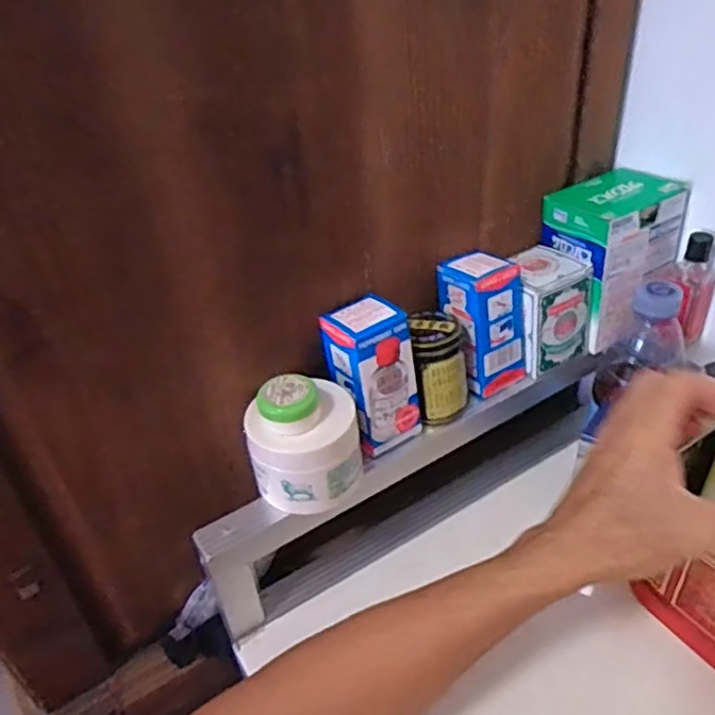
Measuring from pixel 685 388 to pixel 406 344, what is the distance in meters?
0.16

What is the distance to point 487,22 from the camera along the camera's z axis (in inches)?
15.65

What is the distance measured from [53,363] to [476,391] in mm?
284

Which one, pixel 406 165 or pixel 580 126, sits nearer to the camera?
pixel 406 165

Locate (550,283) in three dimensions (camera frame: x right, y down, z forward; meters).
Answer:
(0.137, -0.052, 0.470)

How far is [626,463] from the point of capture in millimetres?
335

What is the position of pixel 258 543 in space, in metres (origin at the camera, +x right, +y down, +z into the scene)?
(-0.063, 0.117, 0.420)

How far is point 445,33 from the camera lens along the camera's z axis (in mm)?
386

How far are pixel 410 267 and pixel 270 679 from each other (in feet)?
0.89

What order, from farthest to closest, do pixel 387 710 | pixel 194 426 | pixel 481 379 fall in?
pixel 481 379, pixel 194 426, pixel 387 710

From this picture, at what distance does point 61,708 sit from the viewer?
47.1 centimetres

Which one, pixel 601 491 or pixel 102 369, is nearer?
pixel 601 491

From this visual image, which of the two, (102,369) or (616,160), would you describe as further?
(616,160)

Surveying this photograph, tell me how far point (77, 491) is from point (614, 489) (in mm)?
304

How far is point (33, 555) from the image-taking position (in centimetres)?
40.7

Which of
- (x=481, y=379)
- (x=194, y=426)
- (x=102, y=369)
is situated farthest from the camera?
(x=481, y=379)

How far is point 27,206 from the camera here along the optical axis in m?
0.33

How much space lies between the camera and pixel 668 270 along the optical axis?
514mm

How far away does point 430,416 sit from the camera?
1.534ft

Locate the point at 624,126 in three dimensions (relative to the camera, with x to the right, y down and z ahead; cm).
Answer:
(20.7, -18.0, 51.7)

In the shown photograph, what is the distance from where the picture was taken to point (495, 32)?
404 mm

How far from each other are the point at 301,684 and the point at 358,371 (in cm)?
17.8
